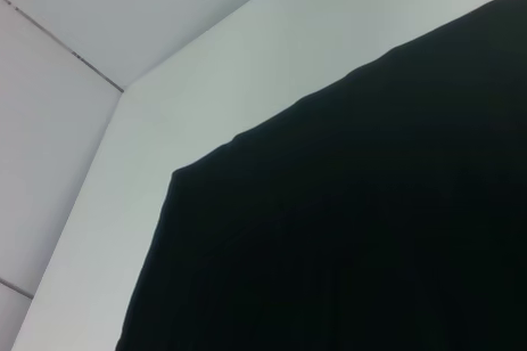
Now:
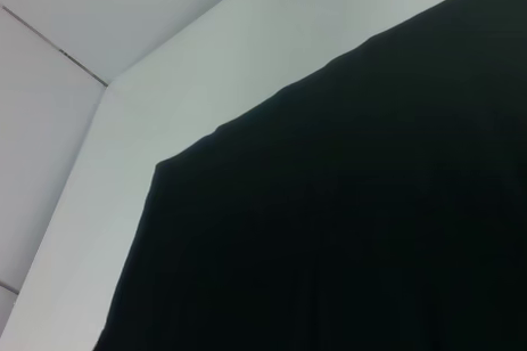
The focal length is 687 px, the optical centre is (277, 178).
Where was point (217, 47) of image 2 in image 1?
[234, 54]
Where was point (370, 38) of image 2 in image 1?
[392, 49]
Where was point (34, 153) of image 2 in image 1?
[49, 157]
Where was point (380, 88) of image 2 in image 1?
[402, 100]
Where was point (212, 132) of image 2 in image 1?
[229, 141]
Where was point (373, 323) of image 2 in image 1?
[398, 339]
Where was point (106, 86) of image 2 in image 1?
[122, 91]
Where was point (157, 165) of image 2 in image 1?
[173, 173]
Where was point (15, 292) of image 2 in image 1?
[29, 296]
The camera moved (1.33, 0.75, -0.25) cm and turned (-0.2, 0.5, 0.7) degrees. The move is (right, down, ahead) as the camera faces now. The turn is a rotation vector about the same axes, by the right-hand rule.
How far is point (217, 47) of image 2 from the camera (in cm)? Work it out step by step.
In image 1: (234, 54)
Lens distortion: small
Without the rotation = (234, 54) rotated by (0.2, -0.5, -0.7) degrees = (226, 52)
Shift in x = 226 - 217 = 9 px, too small to triangulate
Estimated depth: about 98.5 cm
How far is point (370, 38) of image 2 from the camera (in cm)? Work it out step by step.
In image 1: (392, 49)
Lens distortion: small
Without the rotation = (392, 49) rotated by (0.2, -0.5, -0.7) degrees = (384, 45)
Shift in x = 384 - 370 = 14 px
Pixels from centre = 384 - 277 = 107 px
Depth = (focal length * move right - pixels from centre * move ahead) / shift = (687 * 1.33 - 107 * (-0.25)) / 14 = (913.71 - (-26.75)) / 14 = 940.46 / 14 = 67.2 cm
